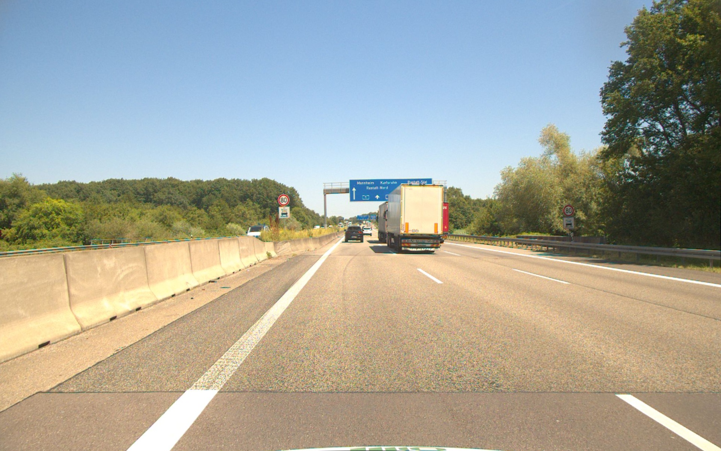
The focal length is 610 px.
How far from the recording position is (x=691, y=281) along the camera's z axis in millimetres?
17950

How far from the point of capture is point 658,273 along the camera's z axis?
20799mm

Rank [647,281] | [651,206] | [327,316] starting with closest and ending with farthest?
[327,316]
[647,281]
[651,206]

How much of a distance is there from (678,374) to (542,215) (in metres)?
58.3

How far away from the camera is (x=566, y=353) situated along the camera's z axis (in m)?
7.59

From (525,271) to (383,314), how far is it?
12171 millimetres

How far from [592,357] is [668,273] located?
15.4 m

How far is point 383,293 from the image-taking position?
14502 mm

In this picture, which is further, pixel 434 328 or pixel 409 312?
pixel 409 312

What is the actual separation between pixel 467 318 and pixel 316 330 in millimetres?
2830

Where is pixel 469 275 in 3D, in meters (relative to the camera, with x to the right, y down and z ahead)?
(3.41, 1.69, 20.00)

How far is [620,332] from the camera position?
29.9 ft

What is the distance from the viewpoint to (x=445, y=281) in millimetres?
17636

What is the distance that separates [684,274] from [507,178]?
4825cm

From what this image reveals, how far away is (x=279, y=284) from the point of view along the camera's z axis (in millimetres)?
16475

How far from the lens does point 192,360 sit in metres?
7.06

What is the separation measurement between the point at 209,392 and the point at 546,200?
194 feet

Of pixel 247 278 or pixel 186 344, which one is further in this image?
pixel 247 278

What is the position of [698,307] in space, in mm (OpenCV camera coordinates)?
(6597, 1626, 12055)

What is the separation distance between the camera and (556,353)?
7.57m

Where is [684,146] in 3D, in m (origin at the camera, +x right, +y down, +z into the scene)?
(17.43, -3.94, 33.26)

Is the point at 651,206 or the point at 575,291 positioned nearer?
the point at 575,291

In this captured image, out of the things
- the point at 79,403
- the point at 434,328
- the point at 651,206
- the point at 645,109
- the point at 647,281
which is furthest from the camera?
the point at 651,206
